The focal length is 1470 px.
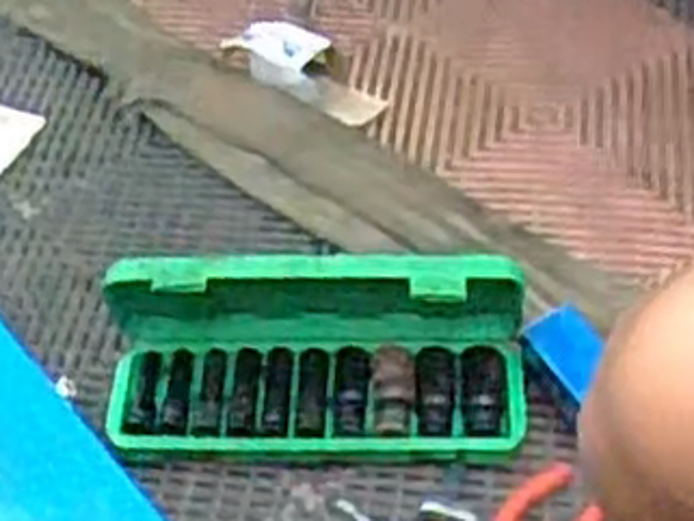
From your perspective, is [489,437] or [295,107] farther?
[295,107]

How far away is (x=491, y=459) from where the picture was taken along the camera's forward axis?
101.8cm

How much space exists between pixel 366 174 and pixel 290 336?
0.223 meters

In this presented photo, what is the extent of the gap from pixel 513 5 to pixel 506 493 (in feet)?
2.441

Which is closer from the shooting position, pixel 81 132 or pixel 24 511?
pixel 24 511

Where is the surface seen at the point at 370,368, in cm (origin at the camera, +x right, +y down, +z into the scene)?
(1.7, 7.8, 105.2)

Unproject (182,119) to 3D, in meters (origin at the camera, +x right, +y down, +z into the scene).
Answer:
(-0.149, -0.127, 1.331)

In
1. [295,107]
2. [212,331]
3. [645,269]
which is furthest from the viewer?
[295,107]

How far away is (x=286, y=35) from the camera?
1.370 metres

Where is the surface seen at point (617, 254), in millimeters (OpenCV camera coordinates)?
(219, -5, 1198)

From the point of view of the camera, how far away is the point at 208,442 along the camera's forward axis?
101.9cm

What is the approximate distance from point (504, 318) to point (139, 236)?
353 mm

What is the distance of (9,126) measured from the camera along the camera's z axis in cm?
134.4

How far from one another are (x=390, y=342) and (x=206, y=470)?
16.3cm

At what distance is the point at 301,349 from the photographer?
107.1 centimetres

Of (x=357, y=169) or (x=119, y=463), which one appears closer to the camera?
(x=119, y=463)

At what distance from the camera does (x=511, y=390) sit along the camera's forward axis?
3.428ft

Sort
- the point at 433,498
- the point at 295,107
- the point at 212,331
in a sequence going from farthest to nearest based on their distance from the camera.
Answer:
the point at 295,107 > the point at 212,331 > the point at 433,498

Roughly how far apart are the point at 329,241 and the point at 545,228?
180 millimetres

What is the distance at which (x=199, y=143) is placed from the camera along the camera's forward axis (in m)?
1.305

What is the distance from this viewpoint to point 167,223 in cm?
126.0

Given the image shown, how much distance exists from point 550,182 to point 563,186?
11 millimetres

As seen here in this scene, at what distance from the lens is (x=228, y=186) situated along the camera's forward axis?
4.170 feet
